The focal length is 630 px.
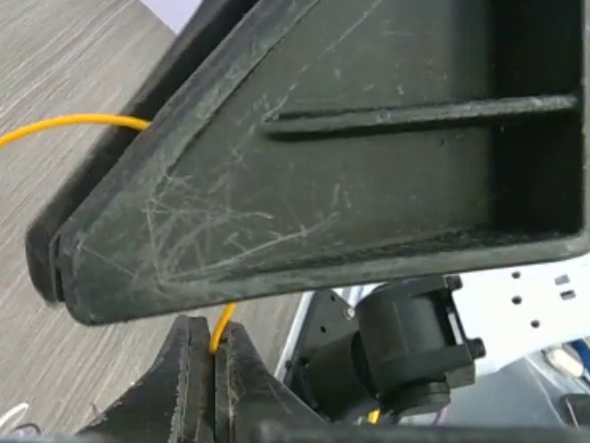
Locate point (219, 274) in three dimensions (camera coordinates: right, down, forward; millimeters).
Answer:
(-11, 8, 88)

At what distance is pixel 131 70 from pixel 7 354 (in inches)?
11.88

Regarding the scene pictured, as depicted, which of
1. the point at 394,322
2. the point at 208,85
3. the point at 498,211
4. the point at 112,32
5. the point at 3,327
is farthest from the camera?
the point at 112,32

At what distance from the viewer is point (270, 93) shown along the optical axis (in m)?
0.090

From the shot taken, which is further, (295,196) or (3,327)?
(3,327)

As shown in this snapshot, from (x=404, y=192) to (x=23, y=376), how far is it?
32.7 cm

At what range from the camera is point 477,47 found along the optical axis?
4.19 inches

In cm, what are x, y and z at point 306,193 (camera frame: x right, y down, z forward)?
(0.2, -0.4, 9.4)

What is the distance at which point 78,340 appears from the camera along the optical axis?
395mm

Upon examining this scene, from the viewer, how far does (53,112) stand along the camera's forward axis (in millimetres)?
477

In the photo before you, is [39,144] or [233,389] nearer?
[233,389]

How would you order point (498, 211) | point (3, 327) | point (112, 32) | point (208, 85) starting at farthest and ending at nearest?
point (112, 32) → point (3, 327) → point (498, 211) → point (208, 85)

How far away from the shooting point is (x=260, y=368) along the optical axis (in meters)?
0.108

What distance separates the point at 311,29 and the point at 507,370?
2.397 ft

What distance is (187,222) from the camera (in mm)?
85

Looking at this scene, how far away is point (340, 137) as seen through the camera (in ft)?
0.313

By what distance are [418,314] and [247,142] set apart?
14.06 inches

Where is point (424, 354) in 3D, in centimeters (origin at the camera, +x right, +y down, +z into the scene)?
(8.4, 8.7, 41.4)

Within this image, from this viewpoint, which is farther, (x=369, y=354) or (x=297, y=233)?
(x=369, y=354)

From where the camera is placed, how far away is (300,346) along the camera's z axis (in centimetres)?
52.1

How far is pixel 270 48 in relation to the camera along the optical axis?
0.087 m

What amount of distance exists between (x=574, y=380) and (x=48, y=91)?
71.8 centimetres

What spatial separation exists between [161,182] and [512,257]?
55mm
